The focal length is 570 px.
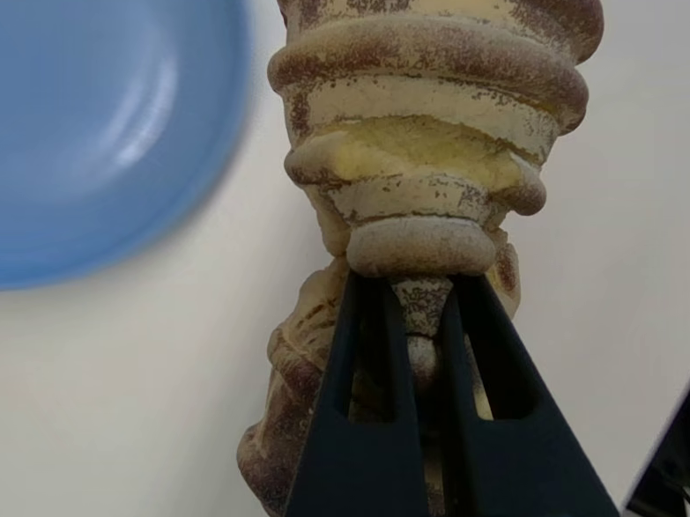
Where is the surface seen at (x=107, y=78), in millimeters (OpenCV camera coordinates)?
(-99, -75, 244)

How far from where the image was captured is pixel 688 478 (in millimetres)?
431

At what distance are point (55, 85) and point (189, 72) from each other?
0.055 m

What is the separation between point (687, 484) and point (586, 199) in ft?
0.986

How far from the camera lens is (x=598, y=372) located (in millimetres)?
289

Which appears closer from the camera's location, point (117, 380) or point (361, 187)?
point (361, 187)

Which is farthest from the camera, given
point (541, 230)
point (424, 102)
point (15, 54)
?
point (541, 230)

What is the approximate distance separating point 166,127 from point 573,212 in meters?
0.196

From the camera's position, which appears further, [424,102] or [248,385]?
[248,385]

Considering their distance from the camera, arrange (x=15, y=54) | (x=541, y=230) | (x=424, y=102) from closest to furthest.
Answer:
1. (x=424, y=102)
2. (x=15, y=54)
3. (x=541, y=230)

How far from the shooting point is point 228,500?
0.877ft

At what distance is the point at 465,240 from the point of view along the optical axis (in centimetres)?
9.4

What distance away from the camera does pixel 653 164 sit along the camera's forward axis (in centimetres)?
28.5

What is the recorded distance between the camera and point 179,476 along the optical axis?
264 millimetres

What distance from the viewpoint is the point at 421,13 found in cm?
9.2

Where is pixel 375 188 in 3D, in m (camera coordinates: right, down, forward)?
(0.005, -0.012, 0.097)

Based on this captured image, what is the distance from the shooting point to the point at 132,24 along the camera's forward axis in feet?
0.797

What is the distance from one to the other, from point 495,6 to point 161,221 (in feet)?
0.563

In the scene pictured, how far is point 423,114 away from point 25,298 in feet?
0.724

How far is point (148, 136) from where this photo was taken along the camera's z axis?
0.245 m

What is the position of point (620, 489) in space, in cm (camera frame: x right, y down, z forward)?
(14.9, 12.5, 29.6)

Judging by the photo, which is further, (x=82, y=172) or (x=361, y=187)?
(x=82, y=172)

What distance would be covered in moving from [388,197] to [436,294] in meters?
0.019
